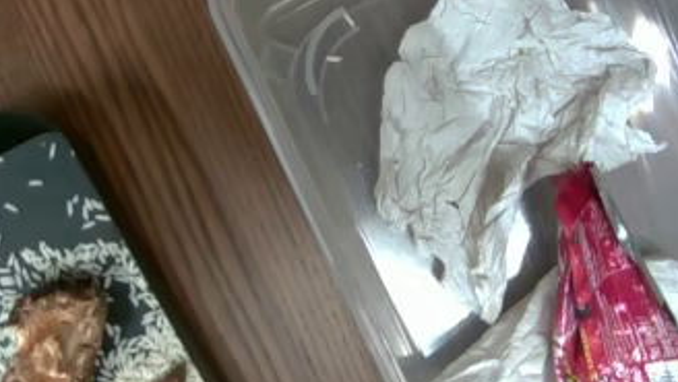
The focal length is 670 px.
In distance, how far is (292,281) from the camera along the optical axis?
0.305m

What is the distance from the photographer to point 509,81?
28.5 centimetres

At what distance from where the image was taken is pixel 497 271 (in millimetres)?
287

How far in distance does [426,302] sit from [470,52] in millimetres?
112

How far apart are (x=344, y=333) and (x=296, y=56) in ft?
0.415

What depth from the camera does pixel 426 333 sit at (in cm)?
30.8

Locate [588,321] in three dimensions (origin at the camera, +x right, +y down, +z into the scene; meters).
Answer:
(0.101, 0.053, 0.273)

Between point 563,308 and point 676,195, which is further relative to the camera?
point 676,195

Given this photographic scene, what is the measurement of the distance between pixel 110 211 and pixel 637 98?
228 mm

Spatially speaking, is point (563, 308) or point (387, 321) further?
point (387, 321)

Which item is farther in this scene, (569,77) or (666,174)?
(666,174)

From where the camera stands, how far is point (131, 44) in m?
0.291

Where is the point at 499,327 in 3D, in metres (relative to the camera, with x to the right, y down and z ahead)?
(0.069, 0.059, 0.291)

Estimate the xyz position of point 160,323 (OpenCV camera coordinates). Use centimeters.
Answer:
(-8.1, 6.0, 30.0)

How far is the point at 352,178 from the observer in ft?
0.984

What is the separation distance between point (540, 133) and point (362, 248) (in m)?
0.092

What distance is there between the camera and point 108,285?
11.69 inches

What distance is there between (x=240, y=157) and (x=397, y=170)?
2.74 inches

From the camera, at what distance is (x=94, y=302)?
28.5 cm

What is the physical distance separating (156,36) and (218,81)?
0.033 m

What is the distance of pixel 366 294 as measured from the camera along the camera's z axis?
1.006 ft
